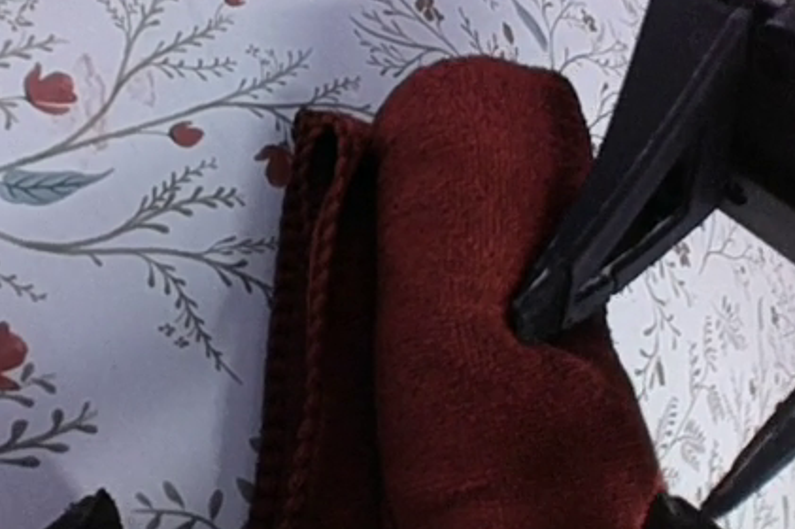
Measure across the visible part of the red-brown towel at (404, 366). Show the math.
Real size ~ 7.0 cm
Edges: (269, 366), (618, 366)
Size in the image = 618 - 269 = 349 px
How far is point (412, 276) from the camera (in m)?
0.119
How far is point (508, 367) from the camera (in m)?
0.110
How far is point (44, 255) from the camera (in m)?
0.106
